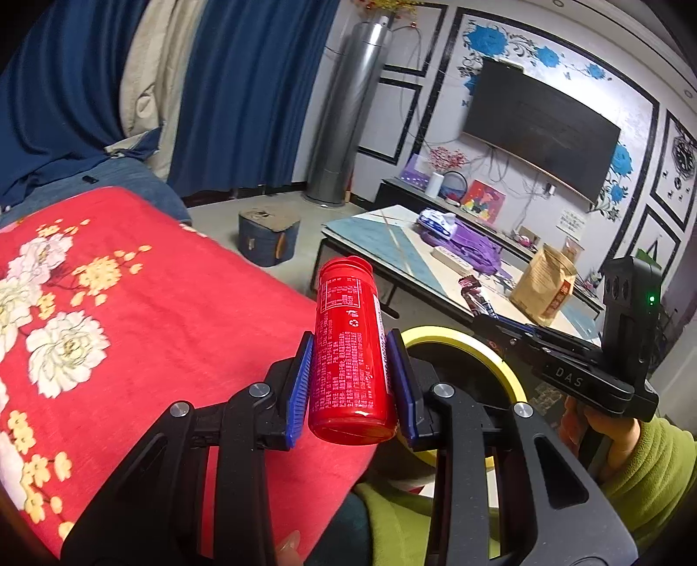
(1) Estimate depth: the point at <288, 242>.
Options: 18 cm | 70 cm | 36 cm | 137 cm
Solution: 137 cm
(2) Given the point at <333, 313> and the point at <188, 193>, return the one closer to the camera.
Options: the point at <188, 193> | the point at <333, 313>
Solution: the point at <333, 313>
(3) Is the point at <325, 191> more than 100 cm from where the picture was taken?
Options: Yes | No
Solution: Yes
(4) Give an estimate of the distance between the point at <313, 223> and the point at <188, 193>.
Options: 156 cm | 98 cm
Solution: 98 cm
